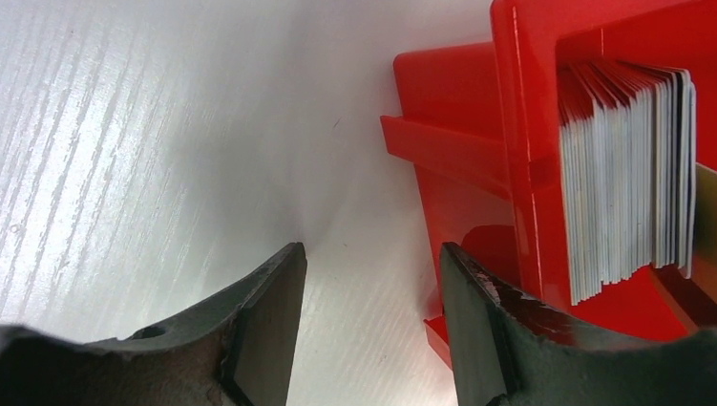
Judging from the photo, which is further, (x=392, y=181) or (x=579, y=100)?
(x=392, y=181)

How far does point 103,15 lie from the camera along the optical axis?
11.6 cm

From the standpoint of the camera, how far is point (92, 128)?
122 mm

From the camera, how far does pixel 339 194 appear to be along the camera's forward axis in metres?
0.153

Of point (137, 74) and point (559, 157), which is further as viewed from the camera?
point (137, 74)

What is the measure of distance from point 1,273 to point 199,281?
54mm

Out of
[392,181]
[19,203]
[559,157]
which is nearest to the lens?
[559,157]

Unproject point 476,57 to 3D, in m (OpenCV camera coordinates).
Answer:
(0.029, -0.035, 0.099)

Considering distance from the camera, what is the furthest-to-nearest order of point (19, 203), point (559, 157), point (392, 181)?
point (392, 181)
point (19, 203)
point (559, 157)

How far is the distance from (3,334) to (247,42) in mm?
112

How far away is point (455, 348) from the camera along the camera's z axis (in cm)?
11.8

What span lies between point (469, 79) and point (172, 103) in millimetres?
88

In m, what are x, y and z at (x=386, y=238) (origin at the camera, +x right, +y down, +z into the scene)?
(0.011, 0.014, 0.164)

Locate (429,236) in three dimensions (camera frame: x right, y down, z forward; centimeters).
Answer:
(2.9, 1.4, 17.0)

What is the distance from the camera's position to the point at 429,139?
0.396 ft

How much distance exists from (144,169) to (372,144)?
7.6 cm

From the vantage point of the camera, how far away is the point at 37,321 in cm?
13.1

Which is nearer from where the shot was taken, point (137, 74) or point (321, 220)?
point (137, 74)

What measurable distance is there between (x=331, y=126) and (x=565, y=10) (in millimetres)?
86

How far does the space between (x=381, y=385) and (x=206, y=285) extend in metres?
0.091

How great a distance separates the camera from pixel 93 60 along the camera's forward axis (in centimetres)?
11.8

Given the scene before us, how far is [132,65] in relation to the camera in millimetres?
121

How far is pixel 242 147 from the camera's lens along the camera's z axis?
5.40 inches
